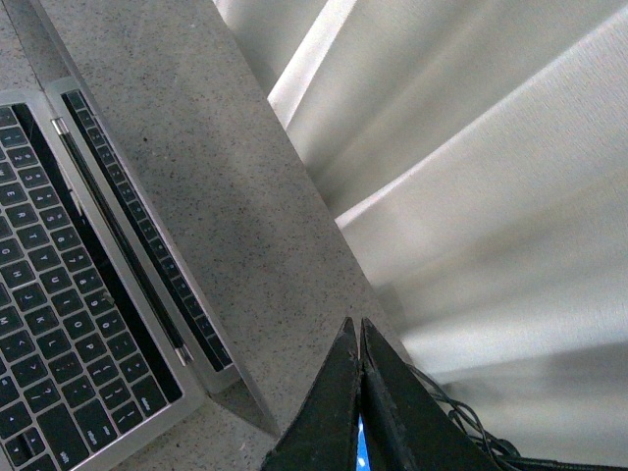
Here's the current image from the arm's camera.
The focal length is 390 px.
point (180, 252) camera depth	0.344 meters.
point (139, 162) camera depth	0.359 meters.
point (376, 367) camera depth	0.078 meters.
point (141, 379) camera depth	0.287 meters.
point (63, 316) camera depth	0.277 meters.
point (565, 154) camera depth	0.254 meters.
